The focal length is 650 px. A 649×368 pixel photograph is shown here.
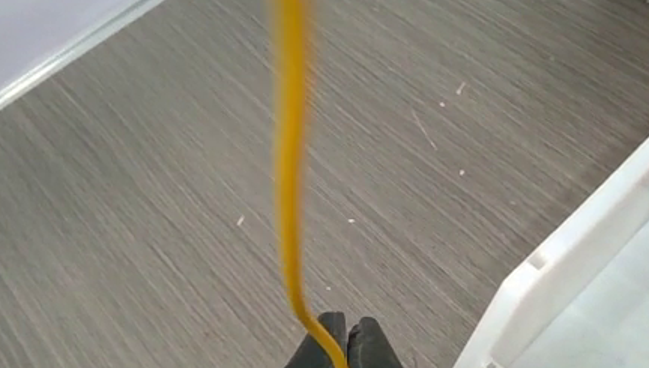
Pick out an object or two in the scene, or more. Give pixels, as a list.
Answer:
- yellow cable [289, 108]

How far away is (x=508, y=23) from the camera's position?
0.456 m

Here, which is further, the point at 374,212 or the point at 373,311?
the point at 374,212

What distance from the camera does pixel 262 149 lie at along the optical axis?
0.435 meters

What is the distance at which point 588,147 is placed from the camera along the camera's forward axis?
0.385 meters

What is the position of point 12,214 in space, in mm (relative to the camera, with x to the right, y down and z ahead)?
(-209, 21, 447)

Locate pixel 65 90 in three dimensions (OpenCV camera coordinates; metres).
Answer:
(-0.193, -0.069, 0.506)

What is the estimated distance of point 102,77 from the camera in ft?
1.659

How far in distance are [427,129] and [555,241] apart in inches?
6.34

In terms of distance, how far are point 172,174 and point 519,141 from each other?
0.224 m

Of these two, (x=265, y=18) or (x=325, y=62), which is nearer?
(x=325, y=62)

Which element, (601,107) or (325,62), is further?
(325,62)

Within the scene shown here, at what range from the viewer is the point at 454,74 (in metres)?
0.440

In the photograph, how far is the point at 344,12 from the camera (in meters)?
0.493

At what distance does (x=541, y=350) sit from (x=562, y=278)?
5.2 centimetres

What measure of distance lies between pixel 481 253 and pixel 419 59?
0.156m

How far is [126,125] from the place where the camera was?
0.472 meters

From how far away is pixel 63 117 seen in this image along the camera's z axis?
19.25 inches
